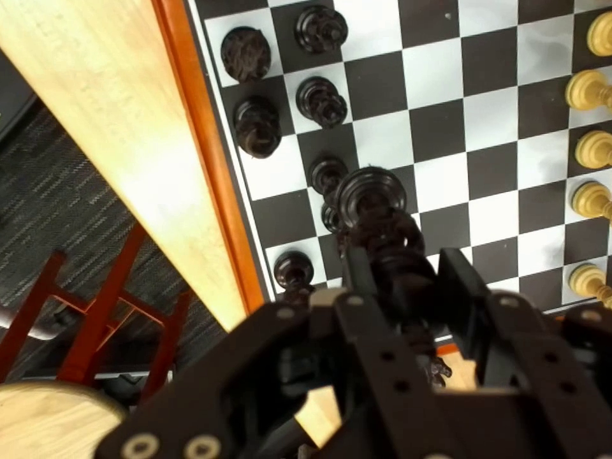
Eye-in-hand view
Prompt: What depth does the camera see the spot at pixel (40, 118) at? Tell me briefly.
Response: Roughly 1.244 m from the viewpoint.

Prompt: Which is closer to the camera if you compare the spot at pixel (185, 298) and the spot at pixel (510, 76)? Tell me briefly.
Response: It's the spot at pixel (510, 76).

Prompt: Estimate how far from the lens the spot at pixel (582, 71) is. Tell me briefly.
Response: The depth is 0.321 m.

Prompt: Depth to the spot at pixel (553, 175), please. Tell me briefly.
Response: It's 0.355 m away.

